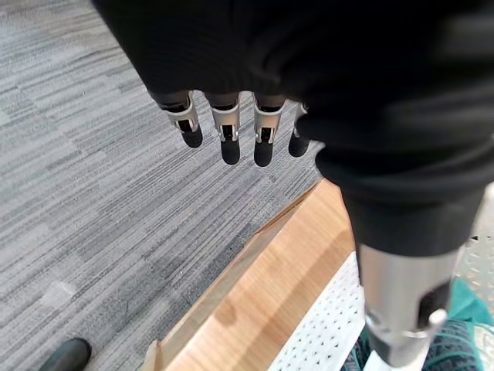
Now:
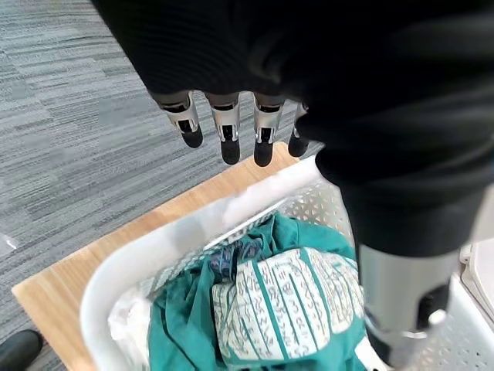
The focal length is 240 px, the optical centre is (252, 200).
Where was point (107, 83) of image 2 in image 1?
[125, 101]
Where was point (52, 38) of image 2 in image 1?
[61, 61]
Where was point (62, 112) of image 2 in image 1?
[88, 141]
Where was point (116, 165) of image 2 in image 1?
[151, 188]
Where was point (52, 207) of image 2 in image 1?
[100, 245]
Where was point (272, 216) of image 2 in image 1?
hidden
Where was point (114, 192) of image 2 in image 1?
[155, 218]
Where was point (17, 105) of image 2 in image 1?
[43, 143]
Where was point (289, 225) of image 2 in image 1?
hidden
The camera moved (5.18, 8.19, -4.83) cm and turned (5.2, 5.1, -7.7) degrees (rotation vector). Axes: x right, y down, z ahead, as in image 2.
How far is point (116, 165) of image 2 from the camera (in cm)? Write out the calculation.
Match in image 1: (151, 188)
Lens distortion: small
Corrected for the turn = (151, 188) rotated by (-5.2, -5.1, 7.7) degrees = (126, 194)
Parallax in y = 194 - 165 = 29 px
Pixels from centre = 194 - 200 = -6 px
Depth = (focal length * move down - pixels from centre * move ahead) / parallax = (240 * 8.19 - (-6) * (-4.83)) / 29 = (1965.6 - 28.98) / 29 = 1936.62 / 29 = 66.8 cm
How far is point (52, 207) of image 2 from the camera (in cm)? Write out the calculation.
Match in image 1: (100, 245)
Lens distortion: small
Corrected for the turn = (100, 245) rotated by (-5.2, -5.1, 7.7) degrees = (58, 247)
Parallax in y = 247 - 207 = 40 px
Pixels from centre = 247 - 200 = 47 px
Depth = (focal length * move down - pixels from centre * move ahead) / parallax = (240 * 8.19 - 47 * (-4.83)) / 40 = (1965.6 - (-227.01)) / 40 = 2192.61 / 40 = 54.8 cm
